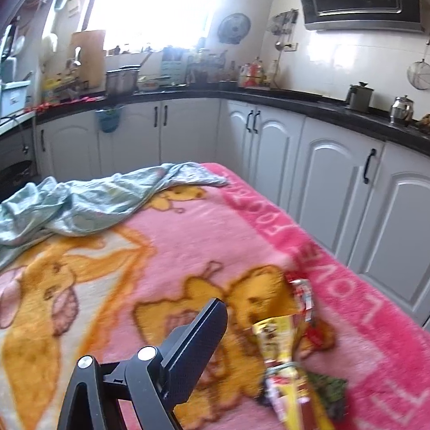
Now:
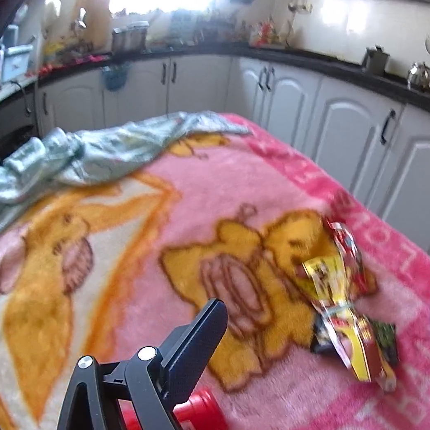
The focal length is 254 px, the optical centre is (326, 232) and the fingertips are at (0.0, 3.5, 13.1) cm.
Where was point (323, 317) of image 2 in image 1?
[267, 375]
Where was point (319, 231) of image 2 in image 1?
[280, 287]
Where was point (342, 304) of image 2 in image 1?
[286, 362]
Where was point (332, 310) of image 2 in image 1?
[276, 369]
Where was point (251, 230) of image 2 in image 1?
[215, 286]
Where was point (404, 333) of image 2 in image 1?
[358, 387]
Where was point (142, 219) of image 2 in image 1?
[120, 273]
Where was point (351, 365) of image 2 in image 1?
[286, 421]
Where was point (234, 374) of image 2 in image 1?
[190, 418]
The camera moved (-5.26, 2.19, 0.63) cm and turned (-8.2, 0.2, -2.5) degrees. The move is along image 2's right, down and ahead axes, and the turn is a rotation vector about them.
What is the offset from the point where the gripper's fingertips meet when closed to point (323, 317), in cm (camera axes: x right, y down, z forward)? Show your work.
In image 1: (267, 375)
Lens distortion: too large to triangulate
Estimated depth ≈ 19.2 cm
Right of the camera ≈ -0.2 cm
Down from the camera ≈ 6.7 cm
From the fingertips = (right, down, depth) - fingertips = (-0.2, 6.7, 19.2) - (0.0, 3.5, 13.1) = (-0.2, 3.2, 6.1) cm
Between the fingers? no
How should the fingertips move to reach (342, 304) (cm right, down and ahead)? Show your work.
In image 1: (286, 362)
Lens distortion: too large to triangulate
Estimated depth ≈ 19.8 cm
Right of the camera = (x - centre x) × depth / focal length = (342 - 326) × 19.8 / 254 = 1.2 cm
Down from the camera = (y - centre y) × depth / focal length = (304 - 232) × 19.8 / 254 = 5.6 cm
From the fingertips = (right, down, depth) - fingertips = (1.2, 5.6, 19.8) - (0.0, 3.5, 13.1) = (1.2, 2.1, 6.7) cm
Between the fingers? no
